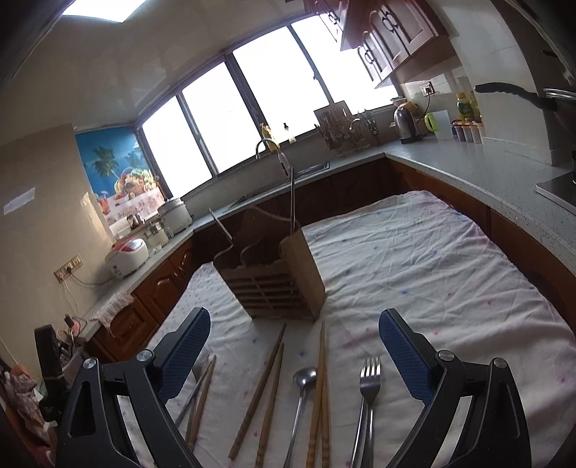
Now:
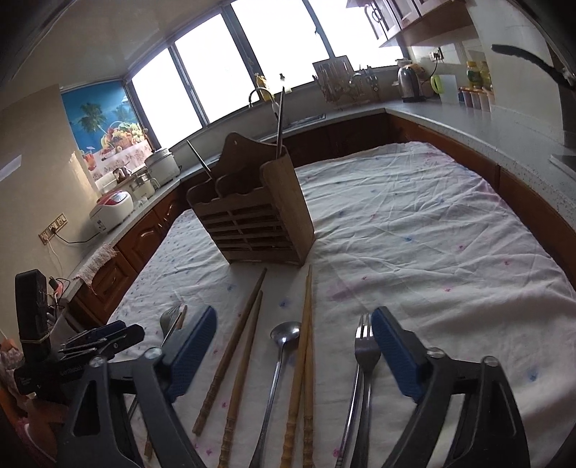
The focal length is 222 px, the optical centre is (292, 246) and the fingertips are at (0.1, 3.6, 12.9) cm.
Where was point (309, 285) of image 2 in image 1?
[323, 337]
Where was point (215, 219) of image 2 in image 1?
[240, 283]
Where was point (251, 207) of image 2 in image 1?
[272, 275]
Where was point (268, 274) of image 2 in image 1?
[288, 328]
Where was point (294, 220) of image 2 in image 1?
[308, 285]
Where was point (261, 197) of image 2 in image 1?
[281, 268]
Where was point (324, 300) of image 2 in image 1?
[335, 349]
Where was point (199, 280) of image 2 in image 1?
[225, 333]
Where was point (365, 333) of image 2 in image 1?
[367, 373]
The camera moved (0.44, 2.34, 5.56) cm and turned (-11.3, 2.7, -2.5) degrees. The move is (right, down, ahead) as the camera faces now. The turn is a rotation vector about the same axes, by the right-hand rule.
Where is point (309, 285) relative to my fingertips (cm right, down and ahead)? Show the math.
In image 1: (323, 337)
Lens distortion: small
Without the rotation = (323, 337) rotated by (11.3, -2.7, 2.5) degrees = (308, 290)
Parallax in y = 290 - 285 = 5 px, too small to triangulate
Depth ≈ 24.2 cm
Right of the camera = (x - centre x) · depth / focal length = (309 - 292) · 24.2 / 222 = 1.9 cm
Down from the camera = (y - centre y) · depth / focal length = (285 - 246) · 24.2 / 222 = 4.3 cm
From the fingertips = (right, down, depth) - fingertips = (1.9, 4.3, 24.2) - (0.1, 3.6, 12.9) = (1.8, 0.7, 11.3) cm
If I closed now, would that point be between the fingertips? no
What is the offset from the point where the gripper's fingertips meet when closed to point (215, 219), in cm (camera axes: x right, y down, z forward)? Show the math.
In image 1: (240, 283)
Lens distortion: too large to triangulate
Depth ≈ 28.3 cm
Right of the camera ≈ -10.2 cm
Down from the camera ≈ -3.6 cm
From the fingertips = (right, down, depth) - fingertips = (-10.2, -3.6, 28.3) - (0.1, 3.6, 12.9) = (-10.3, -7.2, 15.4) cm
If I closed now, would that point be between the fingertips? no
